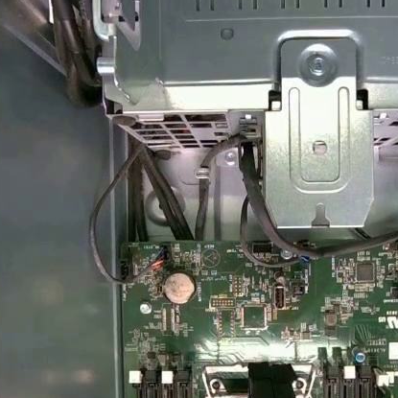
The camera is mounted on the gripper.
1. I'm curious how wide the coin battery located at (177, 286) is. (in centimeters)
2.1
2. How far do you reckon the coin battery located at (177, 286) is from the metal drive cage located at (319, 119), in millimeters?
139
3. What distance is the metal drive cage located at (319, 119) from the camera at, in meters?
0.168
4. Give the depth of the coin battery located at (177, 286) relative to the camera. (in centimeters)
24.7
